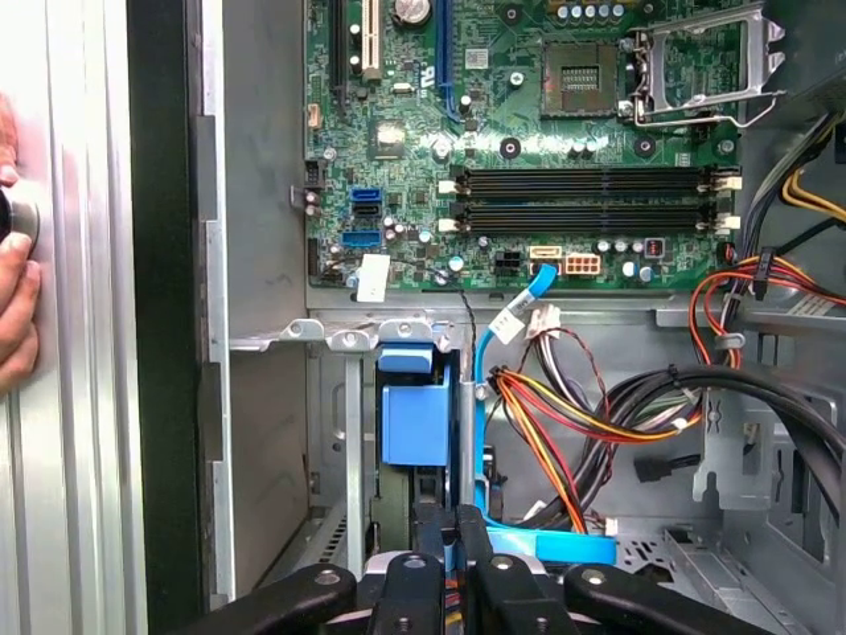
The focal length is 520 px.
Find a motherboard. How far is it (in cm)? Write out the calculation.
Location: (483, 148)
Edges: (307, 144), (736, 144)
Size in pixels = 736 − 307 = 429 px
Actual size ≈ 24.3 cm
Depth = focal length × actual size / size in pixels = 520 × 24.3 / 429 = 29.5 cm
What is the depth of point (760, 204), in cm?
27.9
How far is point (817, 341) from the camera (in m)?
0.22
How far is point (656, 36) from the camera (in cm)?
28.2
